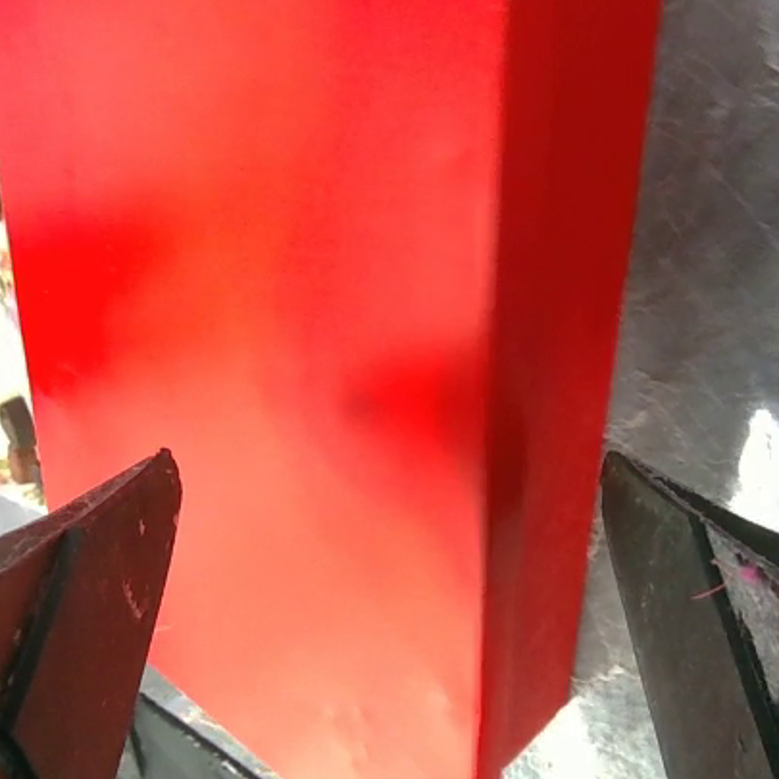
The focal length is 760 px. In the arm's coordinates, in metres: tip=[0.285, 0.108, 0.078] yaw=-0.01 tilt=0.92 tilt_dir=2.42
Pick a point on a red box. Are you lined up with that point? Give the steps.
Red box: at (308, 195)
Spot straight below the gripper: (394, 471)
Error right in the picture ≈ -0.022 m
Error up in the picture ≈ 0.053 m
Picture right, in the arm's axes = (cos(yaw), sin(yaw)) = (cos(-0.01), sin(-0.01)) = (1.000, -0.010)
Picture up, in the arm's axes = (-sin(yaw), cos(yaw)) = (0.010, 1.000)
Move = error right × picture right + error up × picture up = -0.022 × (1.000, -0.010) + 0.053 × (0.010, 1.000) = (-0.021, 0.053) m
New position = tip + move = (0.285, 0.108) + (-0.021, 0.053) = (0.264, 0.161) m
Distance to move = √((-0.021)² + 0.053²) = 0.057 m
Lined up (within 0.02 m)? 0.057 ≥ 0.02, so no
